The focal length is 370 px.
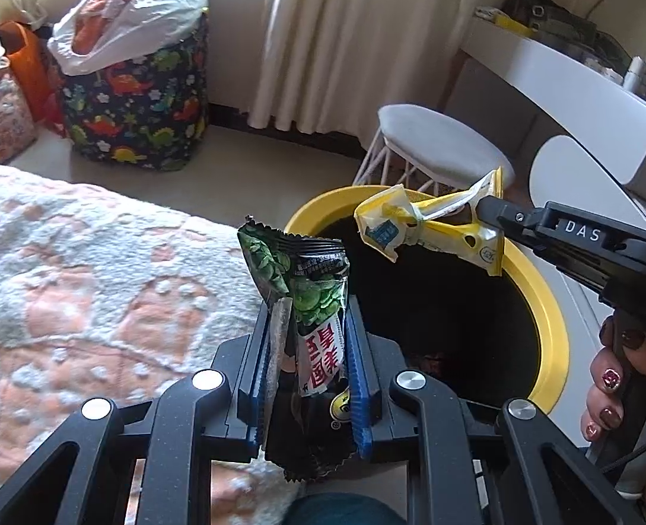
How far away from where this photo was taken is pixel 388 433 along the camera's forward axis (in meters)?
0.070

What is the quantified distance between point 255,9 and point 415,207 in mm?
1178

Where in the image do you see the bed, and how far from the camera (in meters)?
(9,311), 0.175 meters

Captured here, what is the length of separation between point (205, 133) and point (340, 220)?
1.173 meters

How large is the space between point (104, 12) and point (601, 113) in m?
1.204

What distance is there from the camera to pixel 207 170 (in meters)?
1.170

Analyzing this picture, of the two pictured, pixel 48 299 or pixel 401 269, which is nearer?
pixel 48 299

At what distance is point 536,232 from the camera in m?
0.170

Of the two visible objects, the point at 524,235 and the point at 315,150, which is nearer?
the point at 524,235

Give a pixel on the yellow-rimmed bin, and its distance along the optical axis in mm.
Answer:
(551, 317), 294 mm

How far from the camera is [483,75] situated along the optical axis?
113.1 cm

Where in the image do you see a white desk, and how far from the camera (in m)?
[566,86], 0.575 m

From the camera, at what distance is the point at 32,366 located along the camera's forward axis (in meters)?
0.164

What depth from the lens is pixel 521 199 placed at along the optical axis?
77.6 centimetres

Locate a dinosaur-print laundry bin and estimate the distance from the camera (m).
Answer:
[139,98], 0.862 m

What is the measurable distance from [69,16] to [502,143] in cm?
163.3

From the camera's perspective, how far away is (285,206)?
116.0 centimetres

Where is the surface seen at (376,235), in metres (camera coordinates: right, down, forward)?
(0.034, -0.017, 0.229)

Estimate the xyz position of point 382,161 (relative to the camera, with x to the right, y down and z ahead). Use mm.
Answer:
(135, -223, 787)

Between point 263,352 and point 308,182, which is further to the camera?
point 308,182

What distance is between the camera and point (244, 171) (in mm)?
1217
